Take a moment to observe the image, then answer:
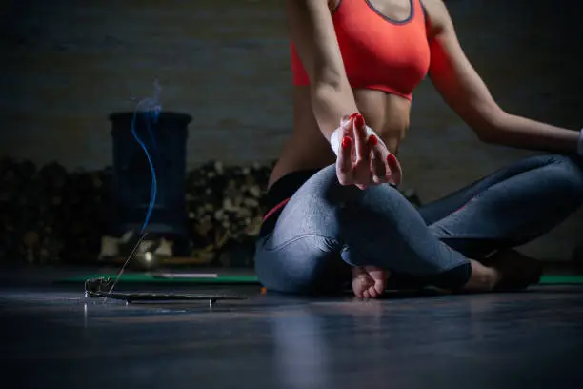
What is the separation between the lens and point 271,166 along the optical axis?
13.9 feet

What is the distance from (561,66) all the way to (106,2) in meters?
2.67

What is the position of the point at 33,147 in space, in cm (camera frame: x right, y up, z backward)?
(-150, 27, -439)

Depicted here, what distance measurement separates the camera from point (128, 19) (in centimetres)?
443

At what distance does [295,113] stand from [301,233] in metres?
0.39

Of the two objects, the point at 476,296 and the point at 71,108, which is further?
the point at 71,108

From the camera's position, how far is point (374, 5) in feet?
5.73

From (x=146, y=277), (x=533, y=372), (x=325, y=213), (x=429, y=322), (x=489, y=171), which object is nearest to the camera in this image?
(x=533, y=372)

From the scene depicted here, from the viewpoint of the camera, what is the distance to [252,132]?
4.35 metres

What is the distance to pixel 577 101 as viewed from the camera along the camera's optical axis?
14.2ft

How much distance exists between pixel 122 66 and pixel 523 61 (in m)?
2.33

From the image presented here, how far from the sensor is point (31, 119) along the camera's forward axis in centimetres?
442

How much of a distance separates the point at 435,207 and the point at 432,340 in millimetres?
1014

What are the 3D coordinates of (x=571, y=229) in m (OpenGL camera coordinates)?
(1.59, -0.20, -4.30)

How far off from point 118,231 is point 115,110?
0.79 metres

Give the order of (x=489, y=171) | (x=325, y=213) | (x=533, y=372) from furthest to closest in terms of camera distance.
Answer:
1. (x=489, y=171)
2. (x=325, y=213)
3. (x=533, y=372)

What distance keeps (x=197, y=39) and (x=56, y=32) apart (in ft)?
2.72

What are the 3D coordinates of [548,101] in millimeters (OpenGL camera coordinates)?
(1475, 534, -4348)

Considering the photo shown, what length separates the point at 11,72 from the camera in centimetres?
444

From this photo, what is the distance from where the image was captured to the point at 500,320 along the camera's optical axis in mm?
1086

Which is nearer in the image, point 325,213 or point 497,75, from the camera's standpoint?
point 325,213

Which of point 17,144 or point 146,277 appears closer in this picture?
point 146,277

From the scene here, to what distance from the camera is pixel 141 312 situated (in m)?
1.21
